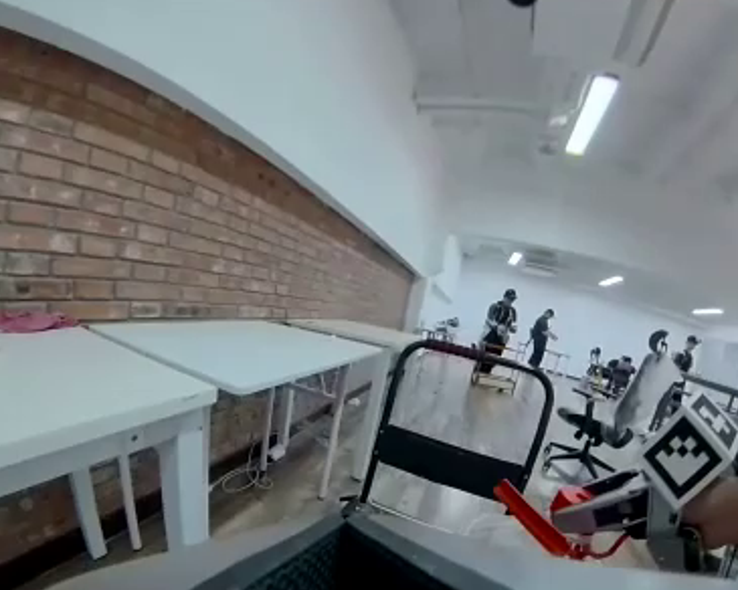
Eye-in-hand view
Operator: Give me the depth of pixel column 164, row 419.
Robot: 0.32 m
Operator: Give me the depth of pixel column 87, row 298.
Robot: 0.64 m
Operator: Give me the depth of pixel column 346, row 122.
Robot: 1.60 m
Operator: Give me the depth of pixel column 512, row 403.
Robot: 3.80 m
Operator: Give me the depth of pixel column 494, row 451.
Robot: 2.09 m
